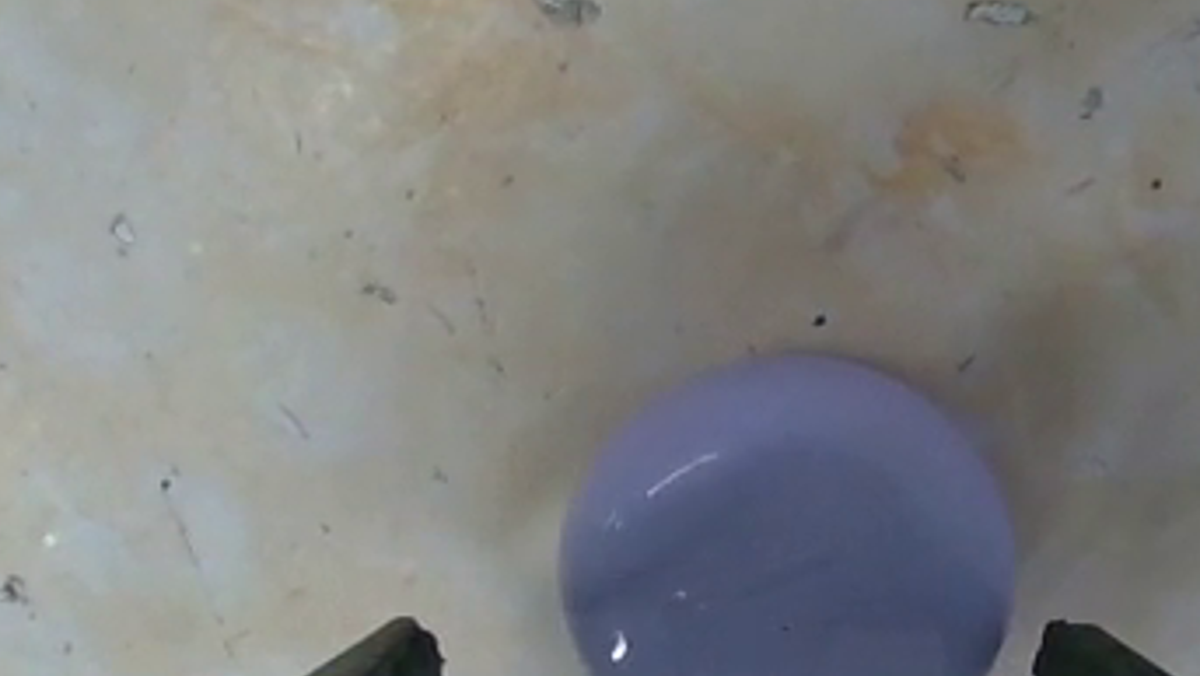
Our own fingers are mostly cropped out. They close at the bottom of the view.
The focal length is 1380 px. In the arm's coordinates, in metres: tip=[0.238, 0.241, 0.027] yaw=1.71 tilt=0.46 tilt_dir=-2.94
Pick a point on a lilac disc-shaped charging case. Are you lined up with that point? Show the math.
Lilac disc-shaped charging case: at (788, 555)
Going straight down, the gripper lands at: (748, 645)
Error right in the picture: about 0.005 m
Error up in the picture: about 0.012 m
Picture right, in the arm's axes = (cos(yaw), sin(yaw)) = (cos(1.71), sin(1.71)) = (-0.139, 0.990)
Picture up, in the arm's axes = (-sin(yaw), cos(yaw)) = (-0.990, -0.139)
Move = error right * picture right + error up * picture up = 0.005 * (-0.139, 0.990) + 0.012 * (-0.990, -0.139) = (-0.013, 0.003) m
Goal = tip + move = (0.238, 0.241) + (-0.013, 0.003) = (0.225, 0.244) m
Distance to move = sqrt((-0.013)^2 + 0.003^2) = 0.013 m
Lined up (within 0.02 m)? 0.013 < 0.02, so yes
